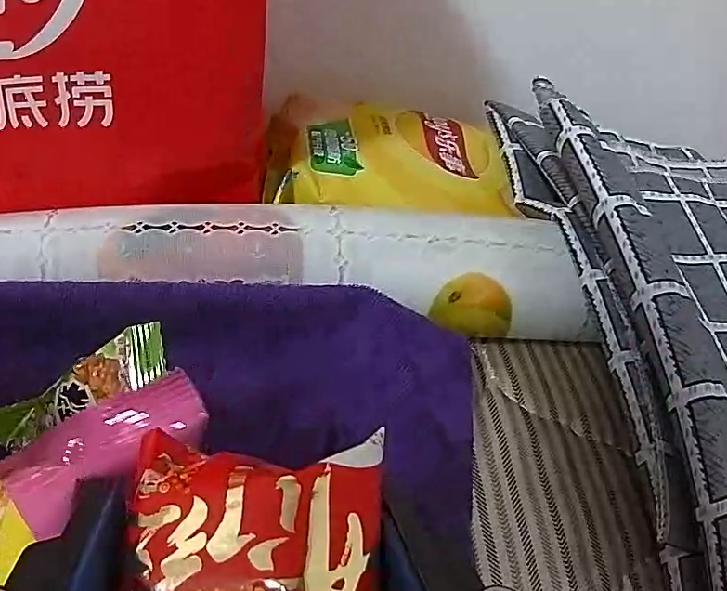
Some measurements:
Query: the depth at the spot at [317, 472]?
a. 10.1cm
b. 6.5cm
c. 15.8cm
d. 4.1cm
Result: a
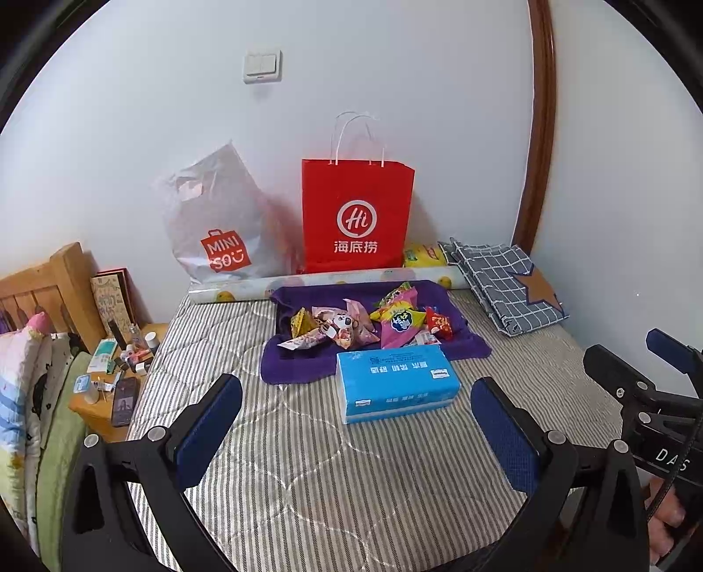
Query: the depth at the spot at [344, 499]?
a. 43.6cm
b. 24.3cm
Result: b
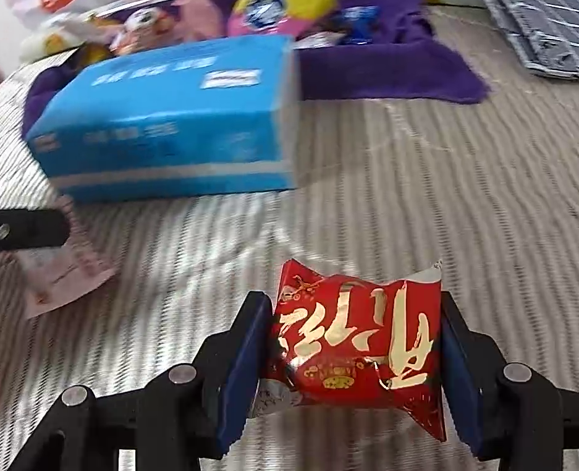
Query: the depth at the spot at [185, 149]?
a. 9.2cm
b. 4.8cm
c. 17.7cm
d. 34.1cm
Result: c
